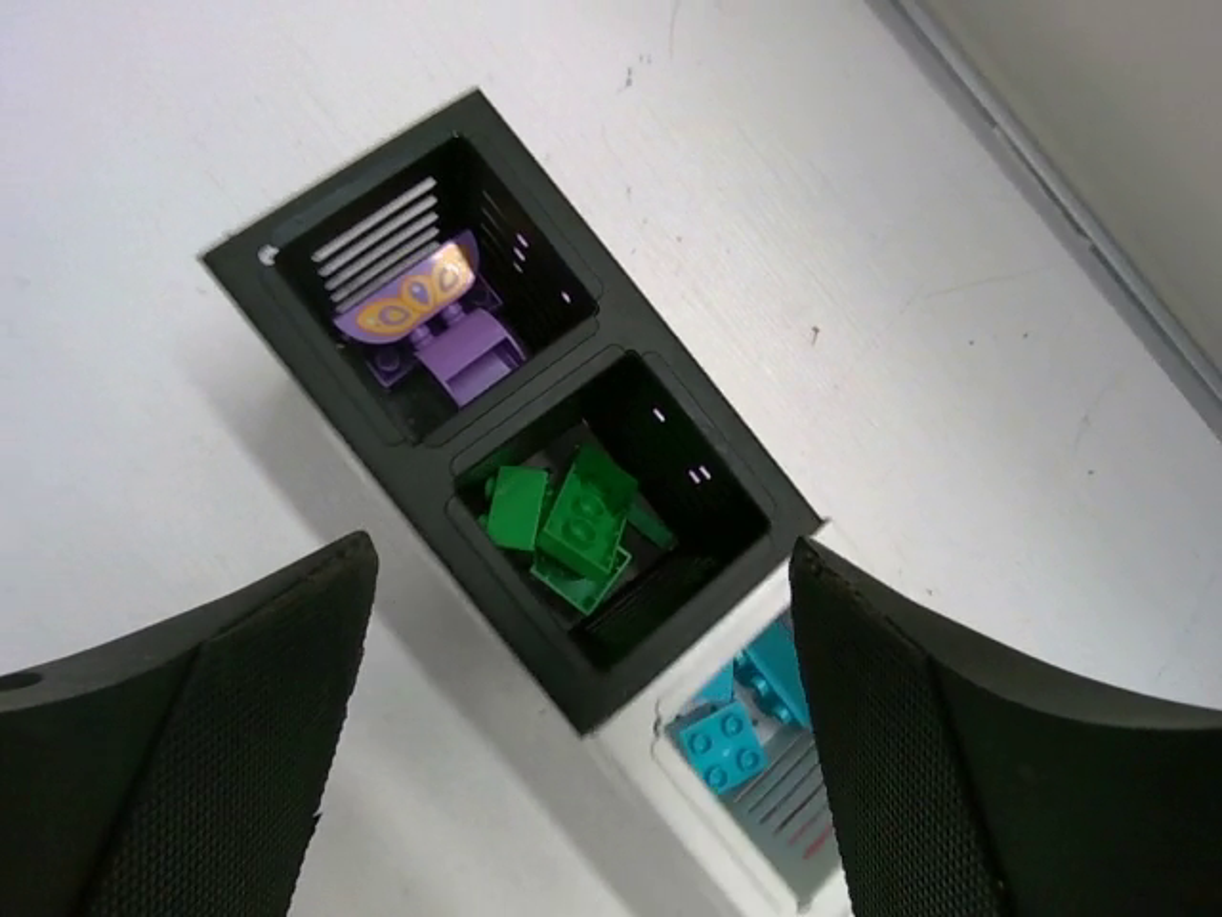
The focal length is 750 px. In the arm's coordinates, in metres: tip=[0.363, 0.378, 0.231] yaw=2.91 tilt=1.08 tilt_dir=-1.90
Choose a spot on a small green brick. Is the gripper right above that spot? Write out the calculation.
Small green brick: at (520, 488)
Where the gripper would land: (510, 583)
Error right in the image: about -0.003 m
Error up in the image: about 0.034 m
Image right, in the arm's axes = (cos(yaw), sin(yaw)) = (cos(2.91), sin(2.91)) = (-0.973, 0.230)
Image up, in the arm's axes = (-sin(yaw), cos(yaw)) = (-0.230, -0.973)
Move = error right * image right + error up * image up = -0.003 * (-0.973, 0.230) + 0.034 * (-0.230, -0.973) = (-0.005, -0.034) m
New position = tip + move = (0.363, 0.378) + (-0.005, -0.034) = (0.358, 0.344) m
Distance to move = sqrt((-0.005)^2 + (-0.034)^2) = 0.034 m
Lined up (within 0.02 m)? 0.034 >= 0.02, so no
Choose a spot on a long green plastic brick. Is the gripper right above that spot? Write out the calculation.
Long green plastic brick: at (587, 516)
Where the gripper would land: (510, 583)
Error right in the image: about 0.028 m
Error up in the image: about 0.027 m
Image right, in the arm's axes = (cos(yaw), sin(yaw)) = (cos(2.91), sin(2.91)) = (-0.973, 0.230)
Image up, in the arm's axes = (-sin(yaw), cos(yaw)) = (-0.230, -0.973)
Move = error right * image right + error up * image up = 0.028 * (-0.973, 0.230) + 0.027 * (-0.230, -0.973) = (-0.033, -0.020) m
New position = tip + move = (0.363, 0.378) + (-0.033, -0.020) = (0.330, 0.358) m
Distance to move = sqrt((-0.033)^2 + (-0.020)^2) = 0.039 m
Lined up (within 0.02 m)? 0.039 >= 0.02, so no
